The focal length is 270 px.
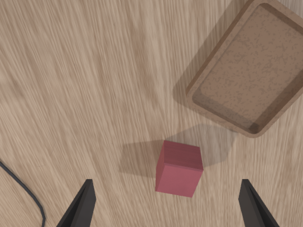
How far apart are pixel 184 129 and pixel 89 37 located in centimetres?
11.6

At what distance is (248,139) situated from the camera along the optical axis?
0.260 meters

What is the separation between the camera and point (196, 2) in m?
0.200

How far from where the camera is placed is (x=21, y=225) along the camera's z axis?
34.1 cm

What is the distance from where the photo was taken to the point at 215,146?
0.266 metres

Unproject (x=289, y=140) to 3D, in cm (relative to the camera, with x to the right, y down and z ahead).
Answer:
(13.3, 2.6, 25.8)

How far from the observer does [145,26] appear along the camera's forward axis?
211mm

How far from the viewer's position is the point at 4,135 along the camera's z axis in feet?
0.886

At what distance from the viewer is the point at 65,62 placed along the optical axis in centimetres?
22.9

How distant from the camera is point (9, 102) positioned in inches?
9.85

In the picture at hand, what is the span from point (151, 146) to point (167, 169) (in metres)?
0.039

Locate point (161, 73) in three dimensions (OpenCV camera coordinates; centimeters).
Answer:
(0.8, -3.4, 22.9)

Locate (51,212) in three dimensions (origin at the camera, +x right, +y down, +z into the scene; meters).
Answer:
(-0.120, 0.119, 0.326)

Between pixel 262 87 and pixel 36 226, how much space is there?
1.013ft

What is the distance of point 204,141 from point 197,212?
10.3cm

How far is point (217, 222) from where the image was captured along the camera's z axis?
0.323 m

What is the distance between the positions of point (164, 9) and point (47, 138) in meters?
0.165
